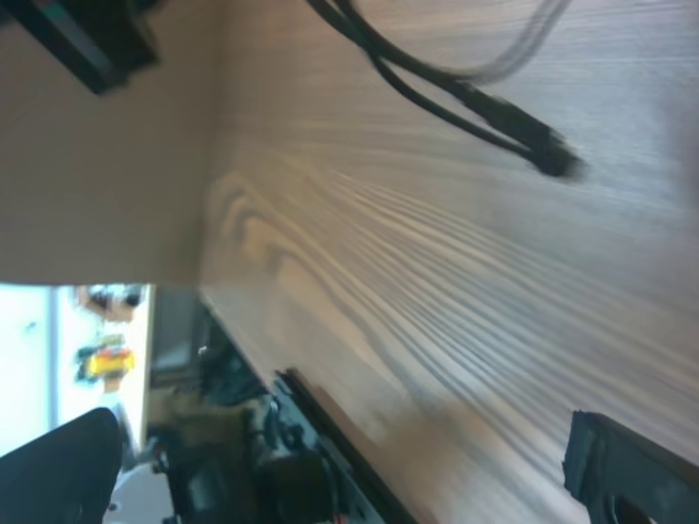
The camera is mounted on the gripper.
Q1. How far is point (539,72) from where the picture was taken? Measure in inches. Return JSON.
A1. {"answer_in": 10.6}

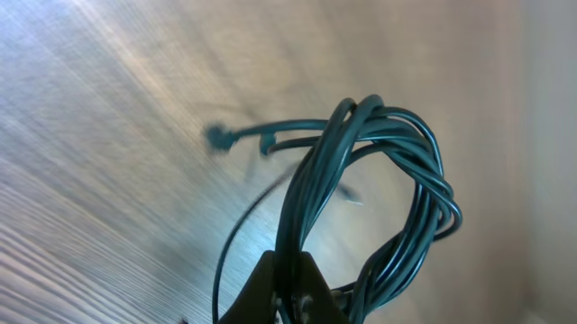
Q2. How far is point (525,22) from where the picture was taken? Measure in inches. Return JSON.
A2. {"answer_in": 13.8}

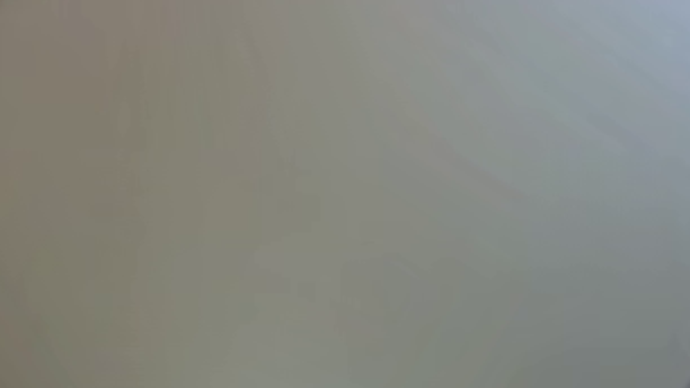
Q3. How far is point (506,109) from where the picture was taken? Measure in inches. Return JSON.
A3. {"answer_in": 26.4}

